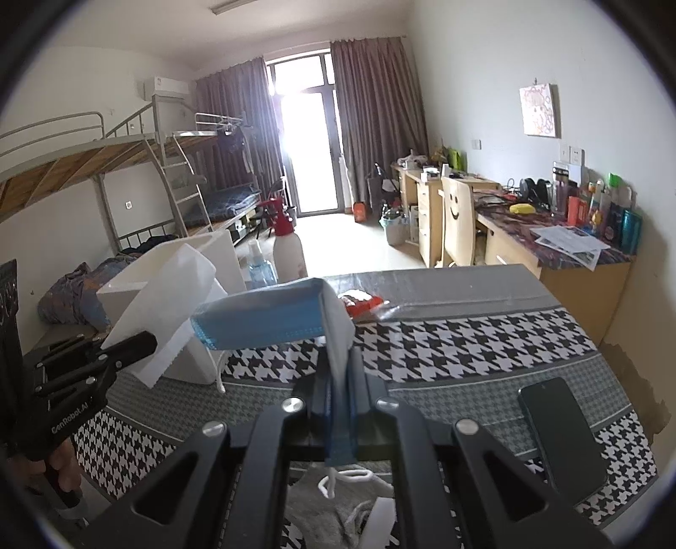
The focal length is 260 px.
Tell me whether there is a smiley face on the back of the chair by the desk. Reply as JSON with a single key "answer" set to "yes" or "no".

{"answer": "yes"}

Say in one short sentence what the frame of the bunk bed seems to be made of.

The bunk bed's frame seems to be made of metal.

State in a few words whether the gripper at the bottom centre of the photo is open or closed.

Closed or nearly closed

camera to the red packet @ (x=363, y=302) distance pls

about 40cm

